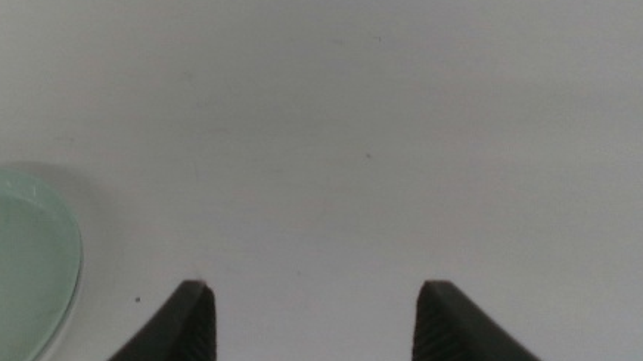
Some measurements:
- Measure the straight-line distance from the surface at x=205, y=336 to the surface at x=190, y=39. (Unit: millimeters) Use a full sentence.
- The segment joining the surface at x=205, y=336 and the surface at x=190, y=39 has a length of 498 mm.
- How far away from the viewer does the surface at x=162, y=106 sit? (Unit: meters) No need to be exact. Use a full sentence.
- The distance between the lens and the surface at x=162, y=106 is 0.52 m.
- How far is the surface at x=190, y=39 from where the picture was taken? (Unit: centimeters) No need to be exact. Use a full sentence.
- The camera sees the surface at x=190, y=39 at a depth of 57 cm.
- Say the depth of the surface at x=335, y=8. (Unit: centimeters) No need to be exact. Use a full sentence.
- The distance from the camera to the surface at x=335, y=8 is 59 cm.
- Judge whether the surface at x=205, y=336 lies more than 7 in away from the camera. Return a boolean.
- false
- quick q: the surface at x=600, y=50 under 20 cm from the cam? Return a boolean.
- false
